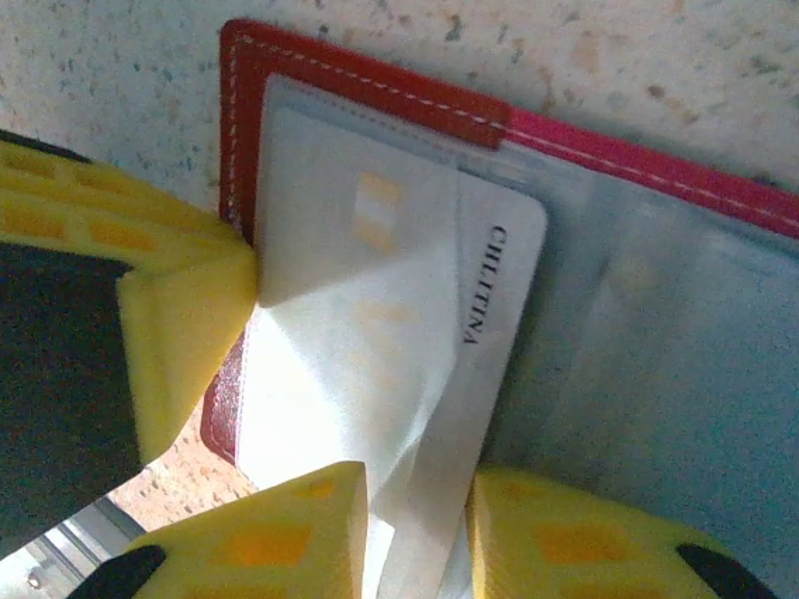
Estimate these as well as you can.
Q1. Would a right-to-left scan of this photo reach the pale credit card at (497, 293) before the pale grey pocket at (363, 265)?
A1. Yes

Q2. If a box is put right beside the pale credit card at (497, 293) on its left-hand side in the picture, is it horizontally closer to the pale grey pocket at (363, 265) than the pale credit card at (497, 293) is?
A2. Yes

